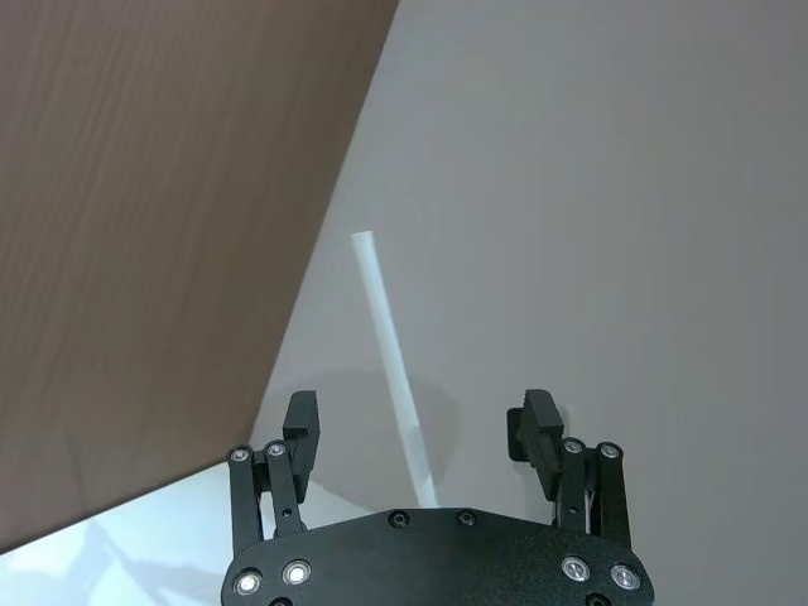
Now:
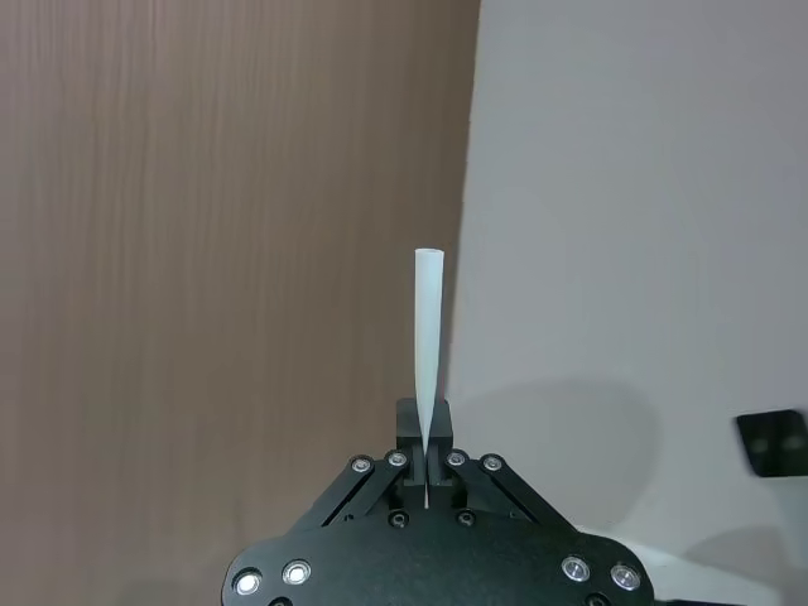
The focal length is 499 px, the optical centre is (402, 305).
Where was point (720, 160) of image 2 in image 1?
[556, 212]
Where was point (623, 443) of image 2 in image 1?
[424, 442]
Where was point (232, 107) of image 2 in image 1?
out of view
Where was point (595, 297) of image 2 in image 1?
[431, 304]
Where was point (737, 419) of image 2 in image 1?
[508, 412]
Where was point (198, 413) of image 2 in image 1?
out of view
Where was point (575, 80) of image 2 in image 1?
[460, 105]
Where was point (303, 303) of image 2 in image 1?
[137, 229]
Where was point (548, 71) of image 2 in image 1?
[440, 89]
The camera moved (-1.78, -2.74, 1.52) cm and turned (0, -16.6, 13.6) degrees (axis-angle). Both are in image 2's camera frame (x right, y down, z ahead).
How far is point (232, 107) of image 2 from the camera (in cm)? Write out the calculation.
In image 1: out of view, so can't triangulate
Estimated depth ≈ 42.7 cm
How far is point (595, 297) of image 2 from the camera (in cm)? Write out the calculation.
In image 1: (431, 304)
Lens distortion: small
With the camera's turn undone = (431, 304) rotated by (0, 16.6, -13.6) degrees = (580, 279)
Disparity in y = 279 - 297 = -18 px
Pixels from centre = 279 - 305 = -26 px
Depth = (focal length · move down - pixels from centre · move ahead) / disparity = (499 · (-2.74) - (-26) · 1.52) / (-18) = (-1367.26 - (-39.52)) / (-18) = -1327.74 / (-18) = 73.8 cm
